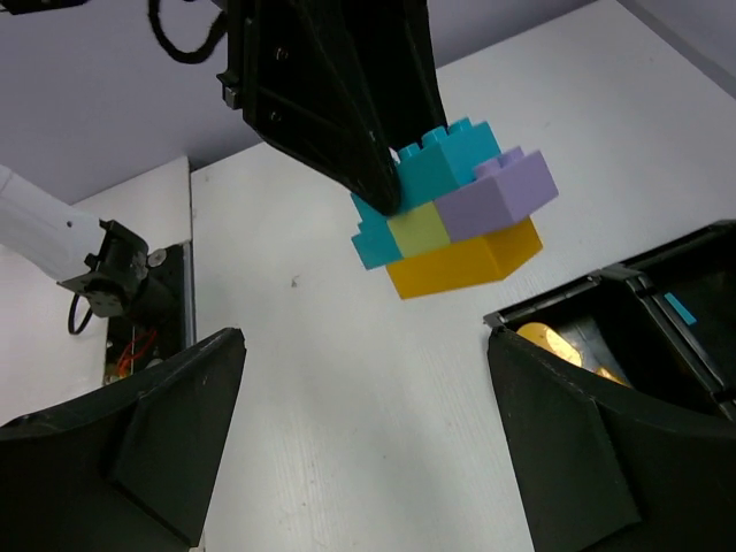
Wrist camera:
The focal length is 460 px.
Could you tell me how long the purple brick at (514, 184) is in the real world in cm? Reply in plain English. 4.3 centimetres or so.
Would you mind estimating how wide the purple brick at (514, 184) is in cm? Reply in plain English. Around 2.4 centimetres across.
